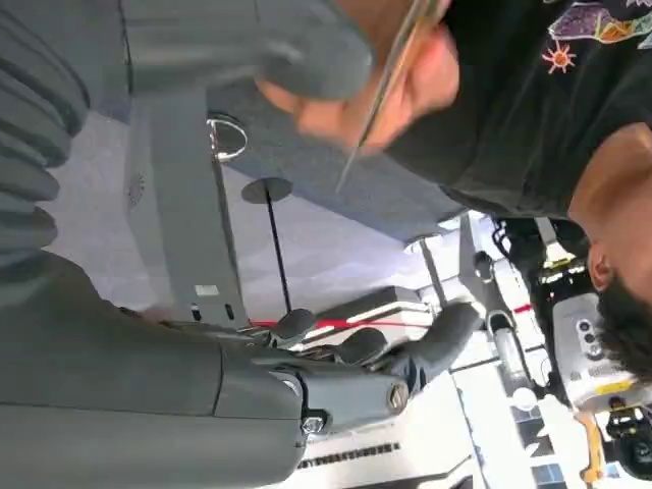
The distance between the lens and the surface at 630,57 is 554 mm.
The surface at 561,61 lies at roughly 557 mm from the camera.
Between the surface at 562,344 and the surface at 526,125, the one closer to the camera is the surface at 526,125.
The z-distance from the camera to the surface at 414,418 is 4150 mm.
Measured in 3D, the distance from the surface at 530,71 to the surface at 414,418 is 4100 mm.
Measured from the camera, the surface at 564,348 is 1368 mm away.
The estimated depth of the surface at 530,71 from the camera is 556 mm.
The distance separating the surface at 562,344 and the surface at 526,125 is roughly 1075 mm.
